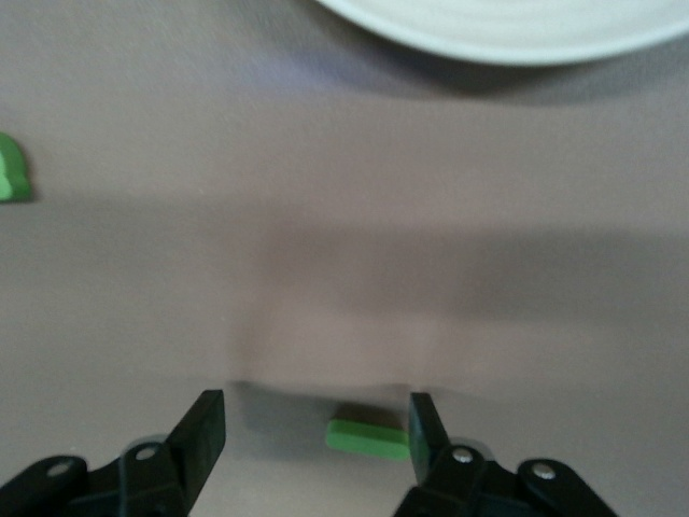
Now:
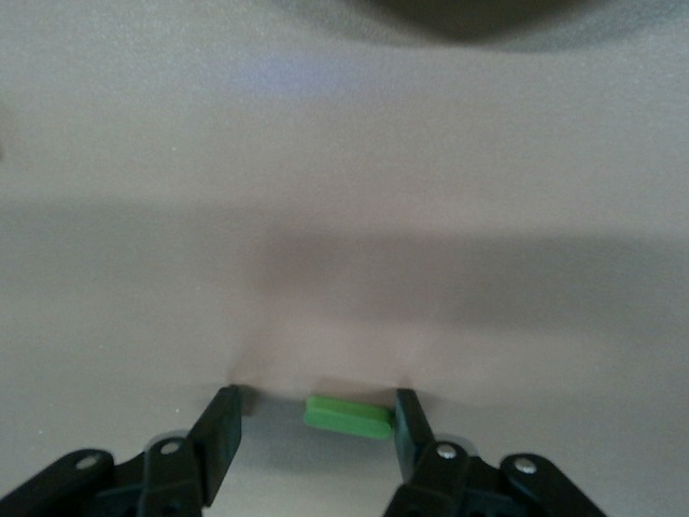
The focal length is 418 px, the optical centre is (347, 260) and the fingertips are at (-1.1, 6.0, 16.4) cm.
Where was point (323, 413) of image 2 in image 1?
[343, 437]
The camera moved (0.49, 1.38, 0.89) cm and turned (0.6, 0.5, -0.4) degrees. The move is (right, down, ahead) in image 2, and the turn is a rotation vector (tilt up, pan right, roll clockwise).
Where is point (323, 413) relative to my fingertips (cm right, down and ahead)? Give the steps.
Same point in image 1: (343, 437)
Lens distortion: small
Without the rotation = (343, 437) rotated by (-0.6, -0.5, 0.4) degrees = (338, 442)
Parallax in y = 442 - 413 = 29 px
Pixels from centre = 442 - 260 = 182 px
Depth = (focal length · move down - pixels from centre · move ahead) / parallax = (418 · 1.38 - 182 · 0.89) / 29 = (576.84 - 161.98) / 29 = 414.86 / 29 = 14.3 cm
Right of the camera = (x - centre x) · depth / focal length = (323 - 347) · 14.3 / 418 = -0.8 cm
Down from the camera = (y - centre y) · depth / focal length = (413 - 260) · 14.3 / 418 = 5.2 cm
From the fingertips = (right, down, depth) - fingertips = (-0.8, 5.2, 14.3) - (-1.1, 6.0, 16.4) = (0.3, -0.8, -2.1) cm
Between the fingers? yes
